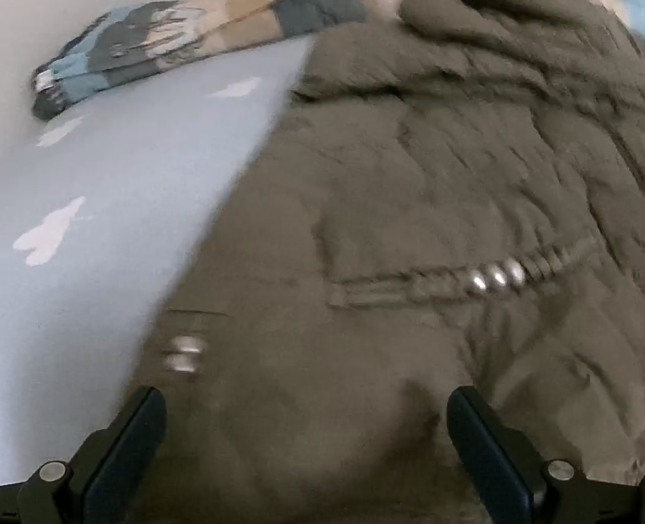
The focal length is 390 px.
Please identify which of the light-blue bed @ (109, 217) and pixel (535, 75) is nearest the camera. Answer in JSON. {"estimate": "pixel (535, 75)"}
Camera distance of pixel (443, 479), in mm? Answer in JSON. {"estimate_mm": 93}
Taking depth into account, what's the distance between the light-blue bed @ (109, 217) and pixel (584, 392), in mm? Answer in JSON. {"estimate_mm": 333}
